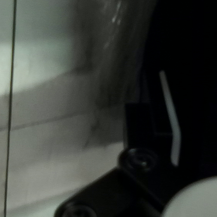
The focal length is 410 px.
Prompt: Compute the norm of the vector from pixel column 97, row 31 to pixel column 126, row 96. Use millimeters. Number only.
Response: 43

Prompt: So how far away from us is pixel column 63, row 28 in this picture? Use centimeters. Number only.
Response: 14.5

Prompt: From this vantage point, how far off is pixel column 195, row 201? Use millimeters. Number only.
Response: 77

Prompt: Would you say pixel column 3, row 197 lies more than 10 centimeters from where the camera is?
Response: Yes

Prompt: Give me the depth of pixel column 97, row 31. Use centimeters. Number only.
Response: 15.3

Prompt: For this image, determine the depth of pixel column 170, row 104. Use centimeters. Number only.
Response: 12.4

